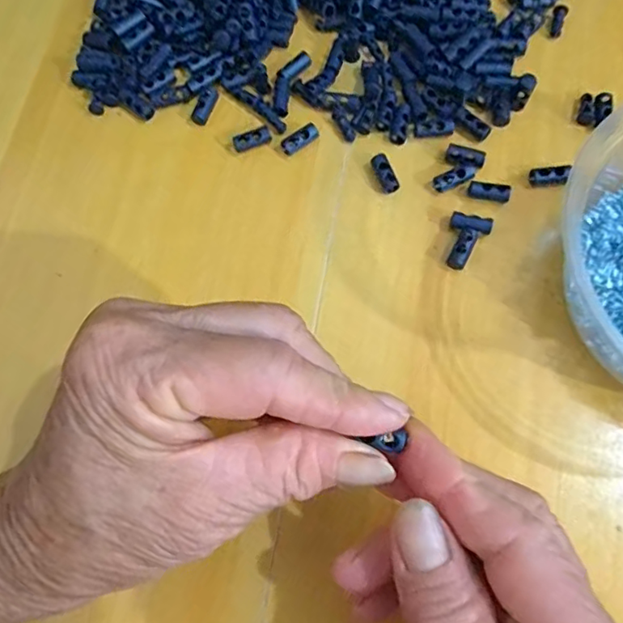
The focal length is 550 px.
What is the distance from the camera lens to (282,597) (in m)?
0.21

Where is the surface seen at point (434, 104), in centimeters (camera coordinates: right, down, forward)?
(6.0, -10.0, 26.8)

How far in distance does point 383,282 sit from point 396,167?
2.30 inches

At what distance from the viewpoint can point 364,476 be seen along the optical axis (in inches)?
6.25

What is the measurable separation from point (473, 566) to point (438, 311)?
0.375 feet

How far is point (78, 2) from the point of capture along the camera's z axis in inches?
11.99

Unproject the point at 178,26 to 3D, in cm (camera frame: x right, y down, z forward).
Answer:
(-6.7, -14.4, 27.8)

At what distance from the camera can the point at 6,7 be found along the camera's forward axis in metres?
0.30

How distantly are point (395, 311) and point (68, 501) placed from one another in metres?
0.15

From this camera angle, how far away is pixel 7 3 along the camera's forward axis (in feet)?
0.99

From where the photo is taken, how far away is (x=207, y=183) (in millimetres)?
264

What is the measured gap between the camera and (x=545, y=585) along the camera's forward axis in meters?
0.14

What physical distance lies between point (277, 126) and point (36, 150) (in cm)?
11.9

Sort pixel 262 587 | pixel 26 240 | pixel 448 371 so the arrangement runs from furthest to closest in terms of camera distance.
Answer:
pixel 26 240 → pixel 448 371 → pixel 262 587

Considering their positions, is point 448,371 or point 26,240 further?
point 26,240

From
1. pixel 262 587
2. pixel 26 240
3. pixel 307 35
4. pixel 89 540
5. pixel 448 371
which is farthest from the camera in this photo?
pixel 307 35

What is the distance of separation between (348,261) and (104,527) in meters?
0.15

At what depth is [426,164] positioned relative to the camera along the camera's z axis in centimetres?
26.3

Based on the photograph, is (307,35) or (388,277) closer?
(388,277)

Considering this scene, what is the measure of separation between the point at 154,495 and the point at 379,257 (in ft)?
0.48

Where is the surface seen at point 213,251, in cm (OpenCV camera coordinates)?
(-4.5, -2.7, 25.1)

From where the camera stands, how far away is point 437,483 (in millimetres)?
155

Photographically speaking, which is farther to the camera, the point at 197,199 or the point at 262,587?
the point at 197,199
